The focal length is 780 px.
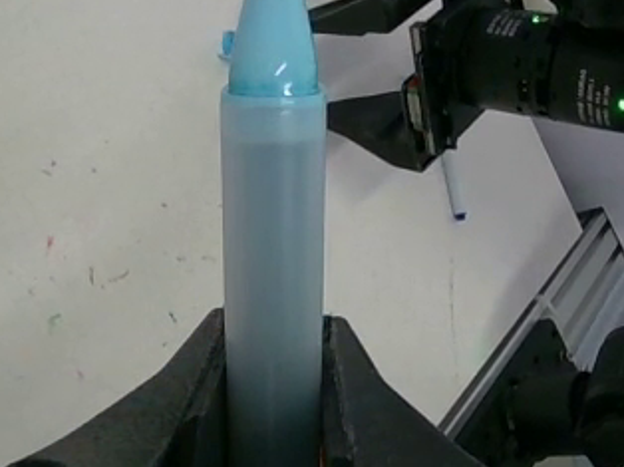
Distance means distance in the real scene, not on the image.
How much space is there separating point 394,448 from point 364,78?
0.527 m

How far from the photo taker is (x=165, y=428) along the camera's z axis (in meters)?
0.089

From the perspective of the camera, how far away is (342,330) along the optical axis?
13.1cm

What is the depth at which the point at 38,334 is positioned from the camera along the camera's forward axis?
37.4 cm

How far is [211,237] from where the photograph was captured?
459mm

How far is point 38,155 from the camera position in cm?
39.4

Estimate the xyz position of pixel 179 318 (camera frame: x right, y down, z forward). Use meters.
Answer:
(-0.073, 0.047, 0.431)

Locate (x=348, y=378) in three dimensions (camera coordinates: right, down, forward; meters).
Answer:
(0.005, 0.020, 0.107)

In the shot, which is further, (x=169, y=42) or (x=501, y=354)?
(x=501, y=354)

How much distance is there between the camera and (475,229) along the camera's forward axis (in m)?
0.648

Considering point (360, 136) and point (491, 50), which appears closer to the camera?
point (491, 50)

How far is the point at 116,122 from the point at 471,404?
334 millimetres

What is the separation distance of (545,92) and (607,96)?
0.032 meters

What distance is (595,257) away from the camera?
0.778m

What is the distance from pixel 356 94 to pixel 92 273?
10.32 inches

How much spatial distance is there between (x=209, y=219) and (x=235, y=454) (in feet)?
1.167

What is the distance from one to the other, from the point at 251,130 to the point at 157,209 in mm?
345

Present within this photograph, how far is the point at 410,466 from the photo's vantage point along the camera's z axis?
79mm

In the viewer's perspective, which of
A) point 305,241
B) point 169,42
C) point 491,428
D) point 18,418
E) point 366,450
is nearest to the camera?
point 366,450

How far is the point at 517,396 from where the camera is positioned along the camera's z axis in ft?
1.952

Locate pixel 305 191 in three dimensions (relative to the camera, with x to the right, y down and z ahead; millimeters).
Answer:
(-1, -6, 105)

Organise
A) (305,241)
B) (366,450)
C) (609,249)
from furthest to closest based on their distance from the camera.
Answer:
(609,249)
(305,241)
(366,450)

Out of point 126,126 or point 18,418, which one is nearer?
point 18,418
